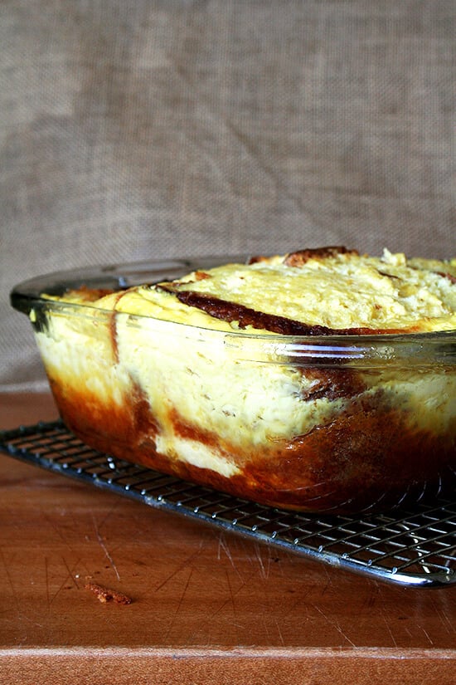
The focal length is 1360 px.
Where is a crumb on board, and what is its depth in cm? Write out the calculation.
Pixel: (108, 594)
Edge pixels: (85, 586), (131, 602)
Size in the image = sqrt((131 - 85)^2 + (602 - 586)^2) = 49 px
True size: about 1.9 cm
Depth = focal length * true size / size in the image = 1360 * 1.9 / 49 = 52.7 cm
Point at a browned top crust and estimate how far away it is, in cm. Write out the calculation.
Pixel: (261, 317)
Edge pixels: (160, 286), (402, 332)
Size in the image = sqrt((402 - 160)^2 + (332 - 286)^2) = 246 px
True size: about 10.8 cm
Depth = focal length * true size / size in the image = 1360 * 10.8 / 246 = 59.7 cm
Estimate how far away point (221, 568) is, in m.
0.571
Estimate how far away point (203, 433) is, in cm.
59.5
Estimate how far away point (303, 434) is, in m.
0.557
